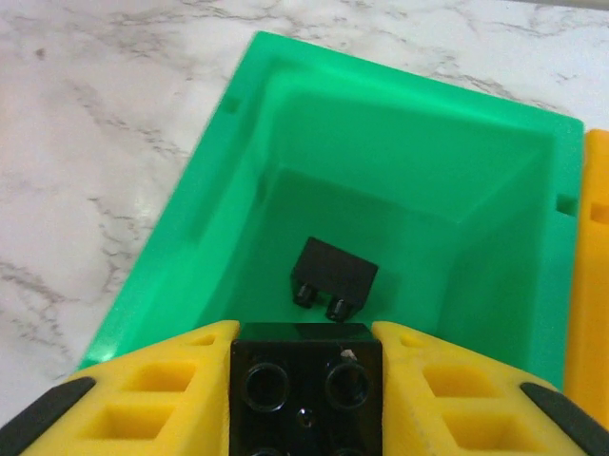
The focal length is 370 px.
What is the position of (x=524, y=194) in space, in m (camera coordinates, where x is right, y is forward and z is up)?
(0.079, 0.132, 0.011)

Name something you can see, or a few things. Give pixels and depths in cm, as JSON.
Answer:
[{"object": "black lego", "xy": [306, 385], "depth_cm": 7.6}]

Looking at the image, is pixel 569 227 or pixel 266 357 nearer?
pixel 266 357

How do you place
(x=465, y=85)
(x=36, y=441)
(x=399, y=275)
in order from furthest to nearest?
(x=465, y=85)
(x=399, y=275)
(x=36, y=441)

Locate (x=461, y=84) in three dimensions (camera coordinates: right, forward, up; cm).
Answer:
(9.7, 22.9, 8.8)

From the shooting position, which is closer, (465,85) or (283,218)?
(283,218)

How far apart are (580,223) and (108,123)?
0.754 feet

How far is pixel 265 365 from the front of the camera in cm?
7.5

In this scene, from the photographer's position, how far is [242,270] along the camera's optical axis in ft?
0.592

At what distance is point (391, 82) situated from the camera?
0.422 ft

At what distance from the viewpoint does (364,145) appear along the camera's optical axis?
0.514 feet

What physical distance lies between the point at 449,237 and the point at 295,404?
13.7 centimetres

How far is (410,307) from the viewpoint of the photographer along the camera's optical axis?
177mm

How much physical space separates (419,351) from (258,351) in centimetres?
3.3

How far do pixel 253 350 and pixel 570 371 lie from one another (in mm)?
84

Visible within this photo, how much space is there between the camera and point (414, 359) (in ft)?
0.236

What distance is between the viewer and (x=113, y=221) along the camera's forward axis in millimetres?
192

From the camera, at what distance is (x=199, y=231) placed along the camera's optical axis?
0.117 m
